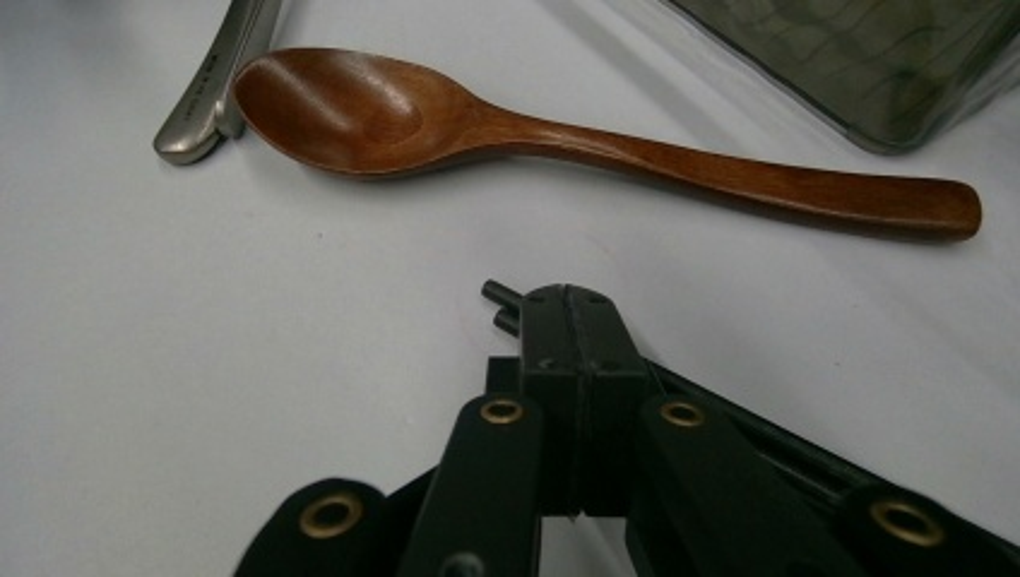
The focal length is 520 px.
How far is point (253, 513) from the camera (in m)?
0.103
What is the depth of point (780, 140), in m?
0.134
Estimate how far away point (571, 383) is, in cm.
7.3
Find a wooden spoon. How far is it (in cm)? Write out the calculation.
Pixel: (506, 128)
Opposite edges: (240, 94), (980, 218)
Size in the image = √((980 - 240)² + (218 - 94)²) = 750 px
Actual size ≈ 17.6 cm
Depth = focal length × actual size / size in the image = 520 × 17.6 / 750 = 12.2 cm
